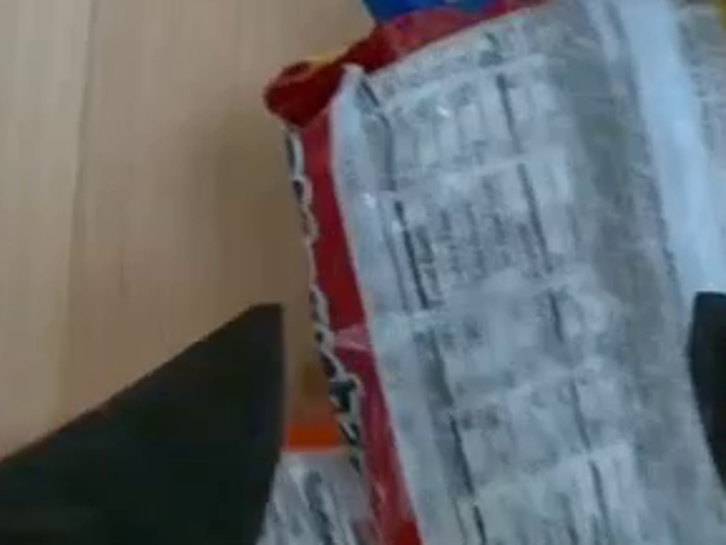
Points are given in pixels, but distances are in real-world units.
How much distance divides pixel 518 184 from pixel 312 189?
1.28 inches

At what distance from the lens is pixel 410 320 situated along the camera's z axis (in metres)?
0.127

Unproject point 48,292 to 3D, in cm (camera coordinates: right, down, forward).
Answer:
(-5.7, 0.3, 15.2)

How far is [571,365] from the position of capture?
131 millimetres

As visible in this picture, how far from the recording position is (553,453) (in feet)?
0.432

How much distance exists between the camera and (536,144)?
0.127 meters

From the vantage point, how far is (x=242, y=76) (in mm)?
164

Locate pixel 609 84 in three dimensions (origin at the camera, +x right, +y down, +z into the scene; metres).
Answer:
(0.041, -0.031, 0.130)

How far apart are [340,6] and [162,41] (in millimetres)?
39

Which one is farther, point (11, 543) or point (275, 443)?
point (275, 443)

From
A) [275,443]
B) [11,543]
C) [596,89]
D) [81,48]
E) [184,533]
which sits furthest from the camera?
[81,48]

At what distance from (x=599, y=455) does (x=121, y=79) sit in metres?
0.110

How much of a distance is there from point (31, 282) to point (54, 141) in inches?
1.02

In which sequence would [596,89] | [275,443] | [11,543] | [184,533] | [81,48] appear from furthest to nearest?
[81,48] > [596,89] > [275,443] > [184,533] > [11,543]

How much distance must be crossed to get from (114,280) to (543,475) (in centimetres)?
8.5

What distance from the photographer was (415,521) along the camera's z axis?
0.435 feet

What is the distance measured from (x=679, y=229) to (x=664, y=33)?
0.111ft

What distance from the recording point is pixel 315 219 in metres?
0.130

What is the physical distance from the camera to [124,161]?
156mm

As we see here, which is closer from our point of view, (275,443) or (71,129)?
(275,443)

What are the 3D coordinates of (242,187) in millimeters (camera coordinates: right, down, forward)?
(-24, -17, 165)

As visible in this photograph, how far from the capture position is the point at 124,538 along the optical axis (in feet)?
0.208

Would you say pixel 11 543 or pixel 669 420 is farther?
pixel 669 420
